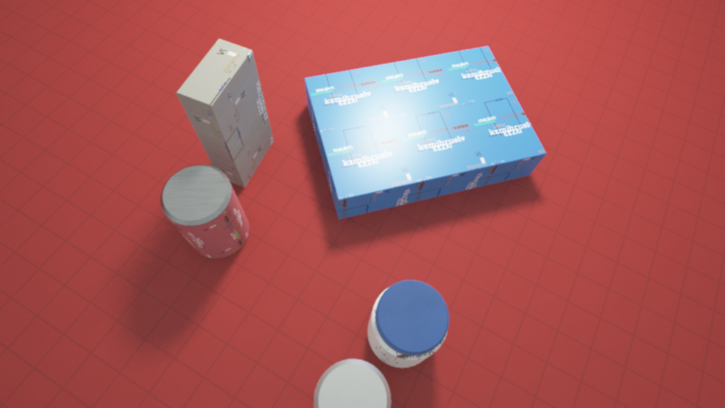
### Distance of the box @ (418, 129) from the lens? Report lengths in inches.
That's 22.5 inches.

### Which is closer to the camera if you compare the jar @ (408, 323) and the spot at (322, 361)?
The nearer one is the jar @ (408, 323).

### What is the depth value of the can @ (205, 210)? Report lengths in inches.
Close to 17.6 inches.

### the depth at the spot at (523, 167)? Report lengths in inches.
Its depth is about 22.9 inches.

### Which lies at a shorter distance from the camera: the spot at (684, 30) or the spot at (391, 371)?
That would be the spot at (391, 371).

